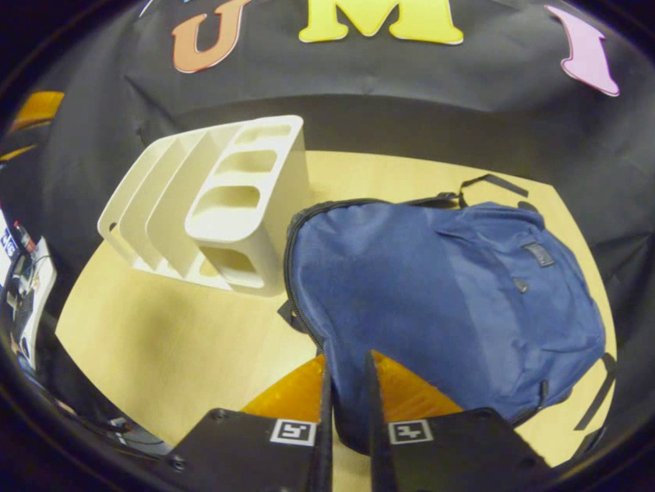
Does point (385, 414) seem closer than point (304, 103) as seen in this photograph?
Yes

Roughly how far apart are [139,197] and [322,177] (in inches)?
16.50

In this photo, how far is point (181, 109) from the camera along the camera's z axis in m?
0.561

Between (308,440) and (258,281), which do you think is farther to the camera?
(258,281)

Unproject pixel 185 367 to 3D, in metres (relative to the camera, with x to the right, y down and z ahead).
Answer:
(-0.242, 0.221, 0.333)

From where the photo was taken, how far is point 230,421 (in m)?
0.063

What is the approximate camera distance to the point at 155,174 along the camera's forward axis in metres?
0.426

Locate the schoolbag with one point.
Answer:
(443, 297)

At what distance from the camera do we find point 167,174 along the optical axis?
1.497ft

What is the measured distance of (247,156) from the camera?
0.369 metres

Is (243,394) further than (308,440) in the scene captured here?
Yes

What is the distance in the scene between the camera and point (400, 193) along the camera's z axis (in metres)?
0.528

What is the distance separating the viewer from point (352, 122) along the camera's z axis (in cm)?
58.1

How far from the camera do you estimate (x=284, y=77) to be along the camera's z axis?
0.513 m

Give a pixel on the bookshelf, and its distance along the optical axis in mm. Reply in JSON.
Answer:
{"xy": [217, 203], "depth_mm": 326}

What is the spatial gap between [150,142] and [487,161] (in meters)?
0.995

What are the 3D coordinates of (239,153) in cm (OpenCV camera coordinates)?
(-13.9, -16.8, 36.6)

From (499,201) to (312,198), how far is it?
0.429 metres

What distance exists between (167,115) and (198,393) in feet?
2.667
